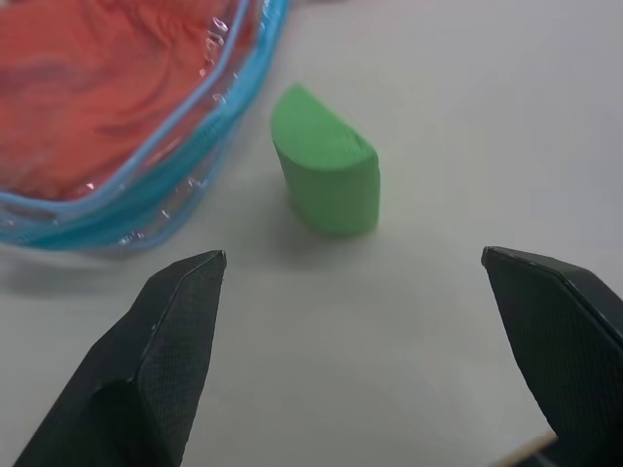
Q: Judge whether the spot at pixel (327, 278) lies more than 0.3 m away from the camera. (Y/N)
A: N.
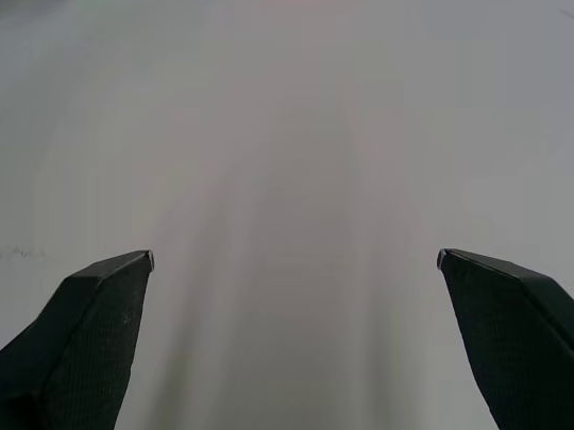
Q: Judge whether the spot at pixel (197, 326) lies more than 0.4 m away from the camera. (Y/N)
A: N.
